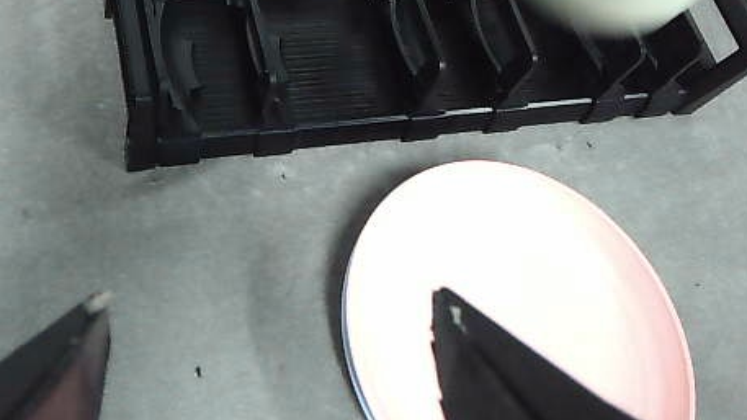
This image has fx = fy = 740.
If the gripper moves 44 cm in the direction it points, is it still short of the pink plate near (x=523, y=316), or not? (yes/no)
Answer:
no
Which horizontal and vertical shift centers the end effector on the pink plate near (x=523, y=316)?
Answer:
right 14.4 cm and down 17.6 cm
